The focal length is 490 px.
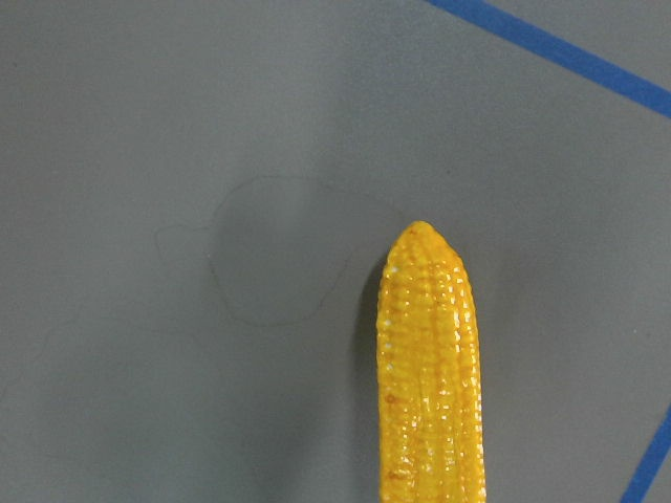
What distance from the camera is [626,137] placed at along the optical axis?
20.9cm

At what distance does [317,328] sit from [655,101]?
176 millimetres

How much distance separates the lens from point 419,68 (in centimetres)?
20.6

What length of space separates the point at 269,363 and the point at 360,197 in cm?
8.4

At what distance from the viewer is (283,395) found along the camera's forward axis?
0.717 ft

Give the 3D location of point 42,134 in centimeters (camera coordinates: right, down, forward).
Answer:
(-12.4, -5.0, 20.7)

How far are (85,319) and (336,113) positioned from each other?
142 millimetres

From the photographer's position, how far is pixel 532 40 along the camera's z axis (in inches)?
8.08

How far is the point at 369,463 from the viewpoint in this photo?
0.727ft

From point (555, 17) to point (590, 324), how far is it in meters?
0.134

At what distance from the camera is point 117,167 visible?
209mm

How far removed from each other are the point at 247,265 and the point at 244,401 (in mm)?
62

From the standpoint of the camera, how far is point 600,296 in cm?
21.6

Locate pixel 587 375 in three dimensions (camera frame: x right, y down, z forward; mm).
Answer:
(114, 56, 219)

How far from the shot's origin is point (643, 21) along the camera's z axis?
0.205 metres

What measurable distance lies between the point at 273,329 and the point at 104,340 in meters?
0.075

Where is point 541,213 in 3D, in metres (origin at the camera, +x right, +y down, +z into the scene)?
(0.091, -0.016, 0.212)

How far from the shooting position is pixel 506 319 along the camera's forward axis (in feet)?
0.709
